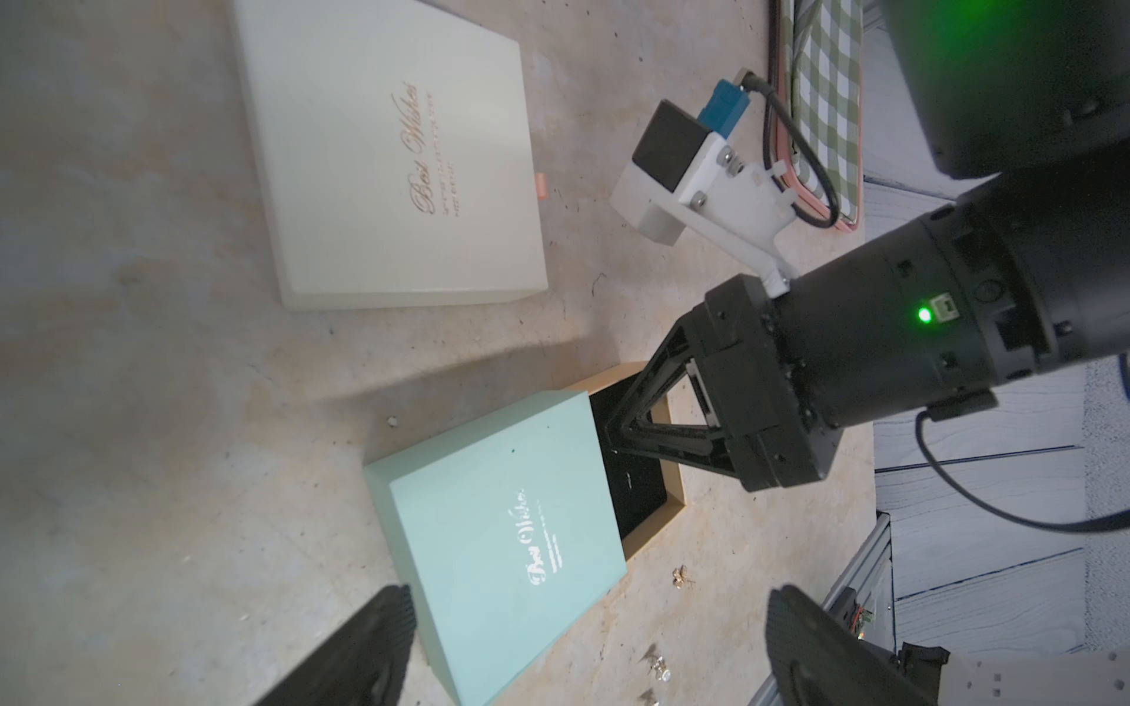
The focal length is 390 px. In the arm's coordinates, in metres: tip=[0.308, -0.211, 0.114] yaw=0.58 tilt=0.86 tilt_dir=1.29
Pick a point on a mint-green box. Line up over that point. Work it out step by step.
Mint-green box: pixel (492, 501)
Where the gripper would land: (462, 529)
Error right in the image ≈ 0.012 m
Error up in the image ≈ 0.008 m
Image right, in the arm's axes = (cos(yaw), sin(yaw)) = (cos(0.58), sin(0.58)) = (0.836, 0.548)
Image up, in the arm's axes = (-sin(yaw), cos(yaw)) = (-0.548, 0.836)
Move = error right × image right + error up × image up = 0.012 × (0.836, 0.548) + 0.008 × (-0.548, 0.836) = (0.006, 0.013) m
New position = tip + move = (0.308, -0.211) + (0.006, 0.013) = (0.314, -0.198) m
Length of the move = √(0.006² + 0.013²) = 0.014 m
Lined up before moving (within 0.02 m)? 0.014 < 0.02, so yes
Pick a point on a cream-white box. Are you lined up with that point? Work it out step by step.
Cream-white box: pixel (386, 94)
Where the gripper would land: (462, 529)
Error right in the image ≈ -0.028 m
Error up in the image ≈ 0.138 m
Image right, in the arm's axes = (cos(yaw), sin(yaw)) = (cos(0.58), sin(0.58)) = (0.836, 0.548)
Image up, in the arm's axes = (-sin(yaw), cos(yaw)) = (-0.548, 0.836)
Move = error right × image right + error up × image up = -0.028 × (0.836, 0.548) + 0.138 × (-0.548, 0.836) = (-0.099, 0.100) m
New position = tip + move = (0.308, -0.211) + (-0.099, 0.100) = (0.209, -0.111) m
Length of the move = √((-0.099)² + 0.100²) = 0.141 m
Lined up (within 0.02 m)? 0.141 ≥ 0.02, so no
